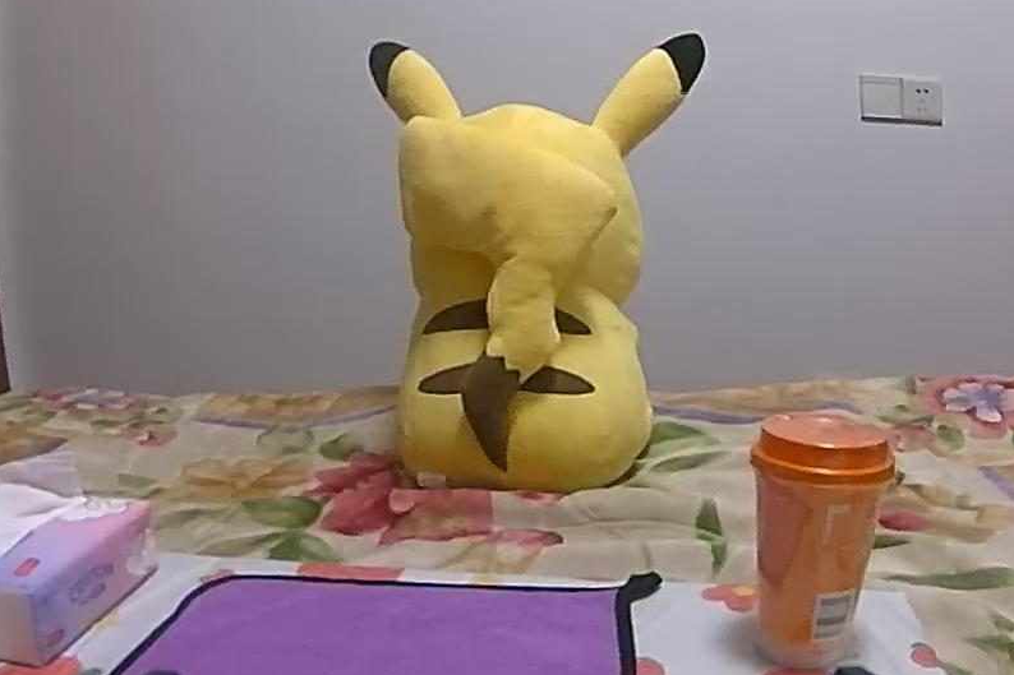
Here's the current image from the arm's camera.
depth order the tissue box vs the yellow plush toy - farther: the yellow plush toy
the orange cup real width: 6 centimetres
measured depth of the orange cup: 47 centimetres
